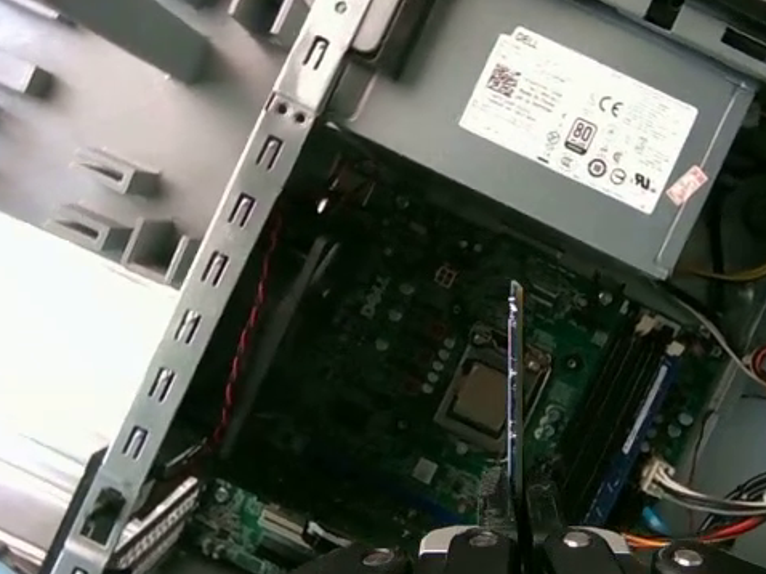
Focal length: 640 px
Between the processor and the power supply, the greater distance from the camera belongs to the processor.
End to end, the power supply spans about 11.8 centimetres.
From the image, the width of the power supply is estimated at 7.8 centimetres.
